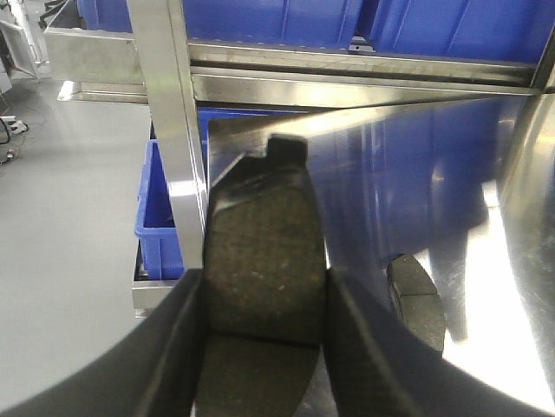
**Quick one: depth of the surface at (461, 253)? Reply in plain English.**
42.6 cm.

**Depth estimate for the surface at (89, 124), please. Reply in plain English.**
It's about 212.5 cm away.

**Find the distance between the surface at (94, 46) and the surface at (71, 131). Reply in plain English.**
~165.0 cm

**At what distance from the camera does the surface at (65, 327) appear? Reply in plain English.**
Its depth is about 127.0 cm.

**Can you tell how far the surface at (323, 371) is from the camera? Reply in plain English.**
33.6 cm.

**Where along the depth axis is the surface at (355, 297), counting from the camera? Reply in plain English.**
I'd say 9.6 cm.

